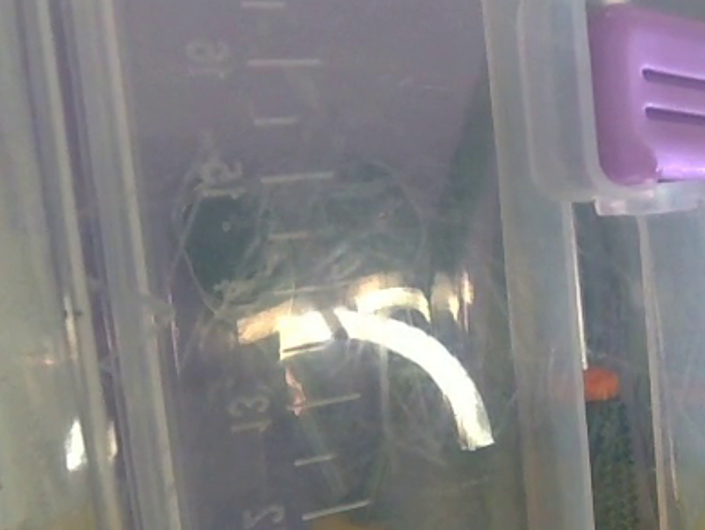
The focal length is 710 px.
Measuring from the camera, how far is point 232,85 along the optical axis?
12.7 cm

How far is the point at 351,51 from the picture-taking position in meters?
0.133

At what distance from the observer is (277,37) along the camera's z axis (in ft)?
0.425

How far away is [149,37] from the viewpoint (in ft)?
0.404

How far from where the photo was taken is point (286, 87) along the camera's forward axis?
0.425 ft
